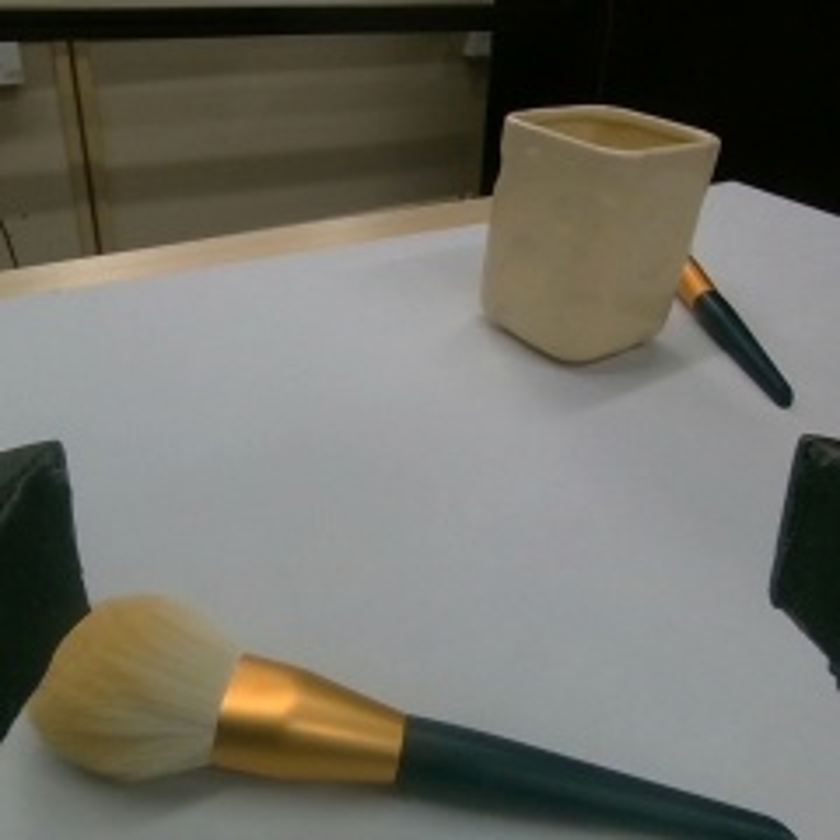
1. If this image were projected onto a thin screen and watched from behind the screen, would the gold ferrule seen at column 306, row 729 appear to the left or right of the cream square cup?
Right
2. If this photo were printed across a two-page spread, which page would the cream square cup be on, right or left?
Right
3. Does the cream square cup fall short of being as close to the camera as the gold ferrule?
Yes
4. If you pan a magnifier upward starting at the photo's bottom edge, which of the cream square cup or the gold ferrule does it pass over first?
The gold ferrule
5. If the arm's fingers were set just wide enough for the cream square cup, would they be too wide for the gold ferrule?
Yes
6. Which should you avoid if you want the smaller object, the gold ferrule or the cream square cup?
The cream square cup
